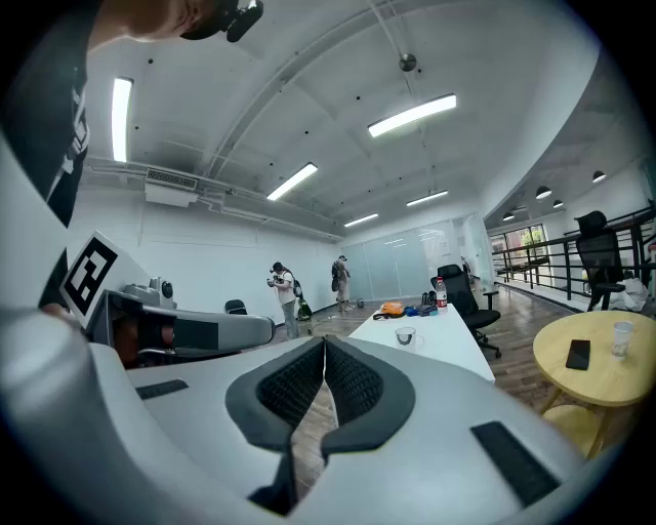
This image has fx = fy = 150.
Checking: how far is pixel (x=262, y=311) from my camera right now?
roughly 366.9 cm
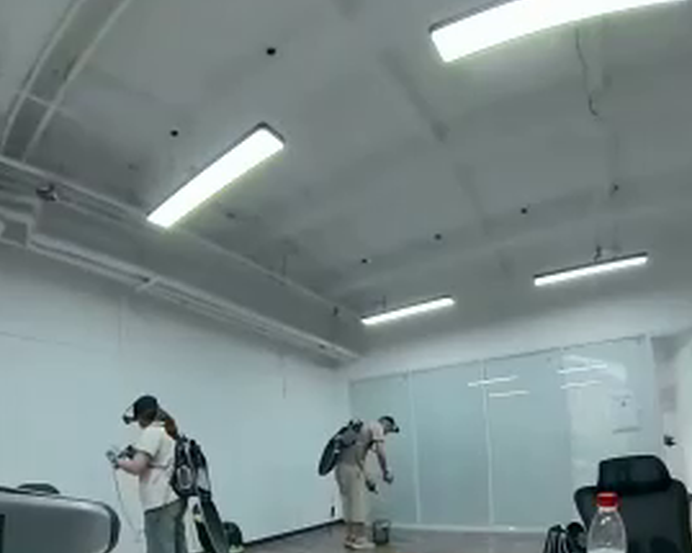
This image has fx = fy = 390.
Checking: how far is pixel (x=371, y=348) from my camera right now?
roughly 625.8 cm
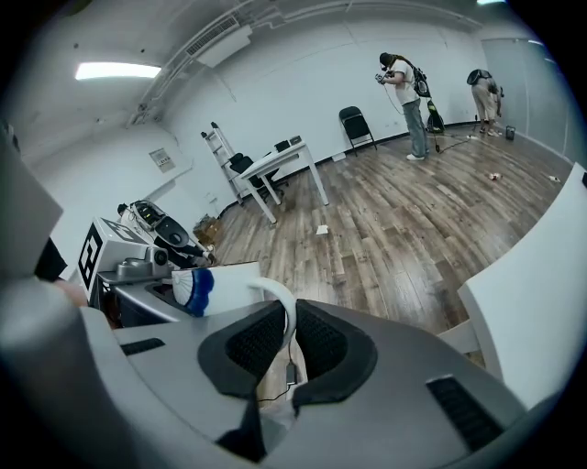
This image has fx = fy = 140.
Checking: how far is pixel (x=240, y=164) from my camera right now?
roughly 250.7 cm
